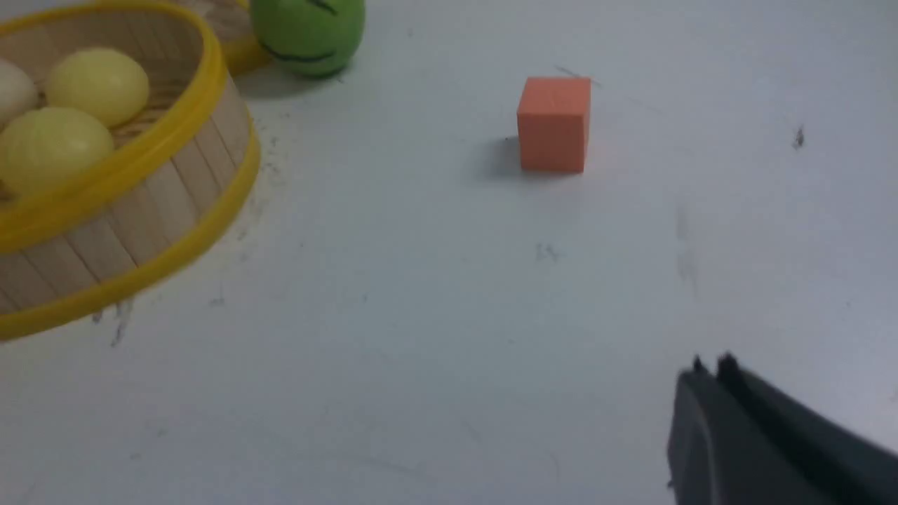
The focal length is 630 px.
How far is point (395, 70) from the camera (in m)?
0.449
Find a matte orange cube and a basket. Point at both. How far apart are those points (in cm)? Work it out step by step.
Matte orange cube: pixel (553, 109), depth ≈ 32.2 cm
Basket: pixel (101, 233), depth ≈ 29.4 cm
Offset across the image ≈ 22.1 cm
Depth offset = 32.2 - 29.4 = 2.8 cm
Straight-line distance = sqrt(offset across the image^2 + depth offset^2) = sqrt(22.1^2 + 2.8^2) = 22.3 cm
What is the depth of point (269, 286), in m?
0.306
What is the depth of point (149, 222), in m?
0.307
